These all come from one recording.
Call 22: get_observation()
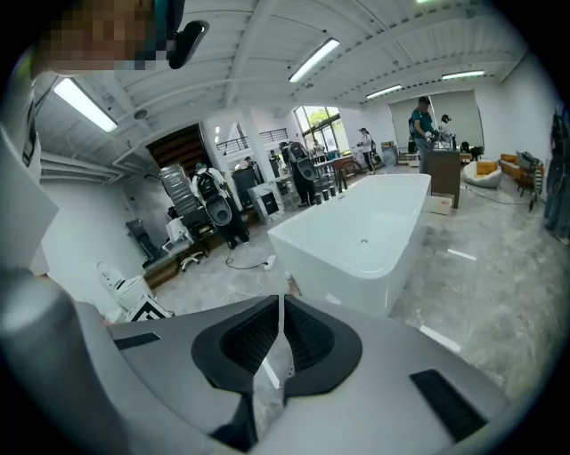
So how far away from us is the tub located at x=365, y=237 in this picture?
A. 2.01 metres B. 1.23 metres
B
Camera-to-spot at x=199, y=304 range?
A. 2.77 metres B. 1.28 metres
B
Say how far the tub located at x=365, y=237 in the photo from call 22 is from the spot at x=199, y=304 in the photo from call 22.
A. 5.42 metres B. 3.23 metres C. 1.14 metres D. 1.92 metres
D
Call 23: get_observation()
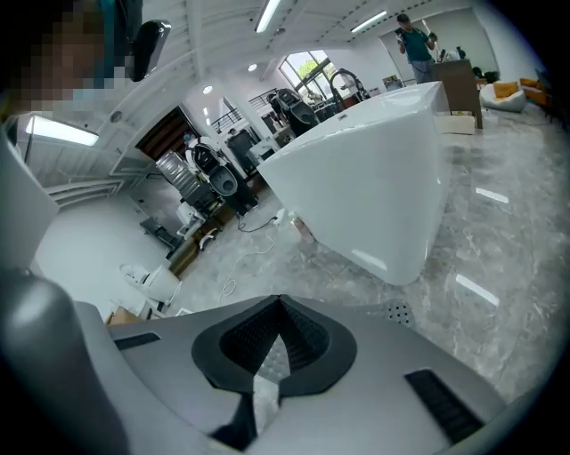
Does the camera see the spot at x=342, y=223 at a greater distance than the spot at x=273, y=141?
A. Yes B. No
B
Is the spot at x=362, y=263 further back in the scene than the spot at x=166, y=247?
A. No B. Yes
A
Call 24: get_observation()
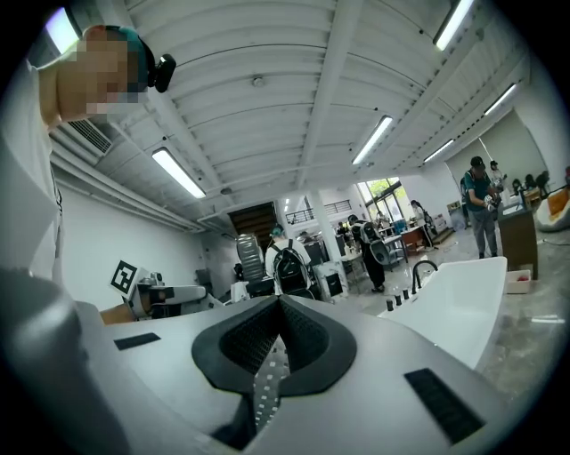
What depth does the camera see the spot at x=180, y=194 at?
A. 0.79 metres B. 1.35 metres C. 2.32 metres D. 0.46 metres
C
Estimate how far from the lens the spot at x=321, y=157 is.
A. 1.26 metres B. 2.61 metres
B
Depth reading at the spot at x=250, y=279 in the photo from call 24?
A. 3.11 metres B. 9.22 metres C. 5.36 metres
A
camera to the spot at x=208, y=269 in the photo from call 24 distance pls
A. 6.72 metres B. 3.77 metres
B
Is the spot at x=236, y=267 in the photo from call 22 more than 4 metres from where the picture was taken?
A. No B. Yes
A
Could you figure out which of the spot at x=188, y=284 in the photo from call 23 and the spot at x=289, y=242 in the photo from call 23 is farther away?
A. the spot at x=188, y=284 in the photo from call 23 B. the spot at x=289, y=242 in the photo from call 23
A
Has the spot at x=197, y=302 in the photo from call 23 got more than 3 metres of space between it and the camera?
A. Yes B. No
B
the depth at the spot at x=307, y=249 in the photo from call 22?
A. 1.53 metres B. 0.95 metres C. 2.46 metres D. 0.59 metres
D
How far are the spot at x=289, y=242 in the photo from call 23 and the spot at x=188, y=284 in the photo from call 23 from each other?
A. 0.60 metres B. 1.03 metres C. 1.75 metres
C
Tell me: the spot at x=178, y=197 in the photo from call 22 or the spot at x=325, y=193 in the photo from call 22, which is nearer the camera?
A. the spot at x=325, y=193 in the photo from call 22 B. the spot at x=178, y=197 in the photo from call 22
A
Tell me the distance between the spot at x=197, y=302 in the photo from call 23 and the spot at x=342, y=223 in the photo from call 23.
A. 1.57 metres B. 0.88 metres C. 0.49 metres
A
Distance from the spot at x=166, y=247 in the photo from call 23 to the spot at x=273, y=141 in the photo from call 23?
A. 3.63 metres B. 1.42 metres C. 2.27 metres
A
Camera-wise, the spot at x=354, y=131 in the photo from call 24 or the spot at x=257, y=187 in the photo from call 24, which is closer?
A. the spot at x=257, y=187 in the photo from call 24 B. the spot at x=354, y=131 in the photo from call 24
B
